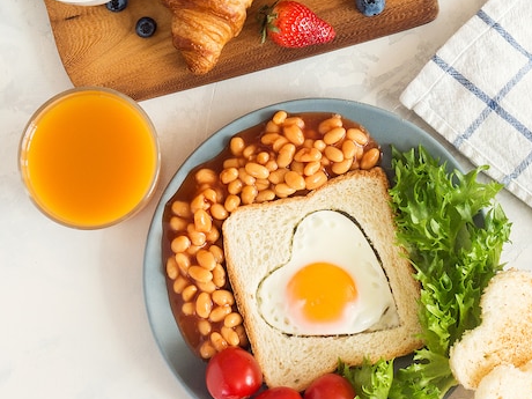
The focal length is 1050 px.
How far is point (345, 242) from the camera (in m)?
0.70
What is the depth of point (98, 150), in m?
0.67
